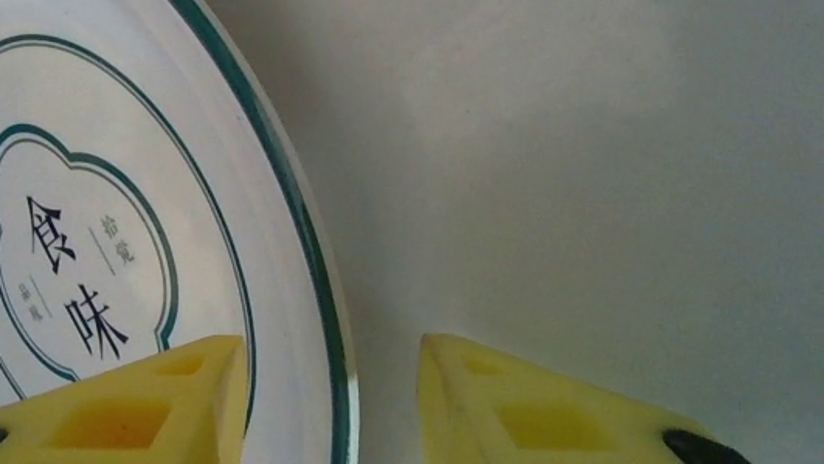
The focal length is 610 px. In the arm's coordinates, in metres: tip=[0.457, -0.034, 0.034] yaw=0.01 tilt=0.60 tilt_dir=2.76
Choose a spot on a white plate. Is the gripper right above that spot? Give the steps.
White plate: at (76, 200)
Where the gripper would land: (333, 365)
Gap right in the image ≈ -0.080 m
Gap up in the image ≈ 0.008 m
Image right, in the arm's axes = (cos(yaw), sin(yaw)) = (cos(0.01), sin(0.01)) = (1.000, 0.010)
Image up, in the arm's axes = (-sin(yaw), cos(yaw)) = (-0.010, 1.000)
Move = gap right × image right + gap up × image up = -0.080 × (1.000, 0.010) + 0.008 × (-0.010, 1.000) = (-0.080, 0.007) m
Goal = tip + move = (0.457, -0.034) + (-0.080, 0.007) = (0.377, -0.027) m
Length of the move = √((-0.080)² + 0.007²) = 0.080 m
Lined up (within 0.02 m)? 0.080 ≥ 0.02, so no
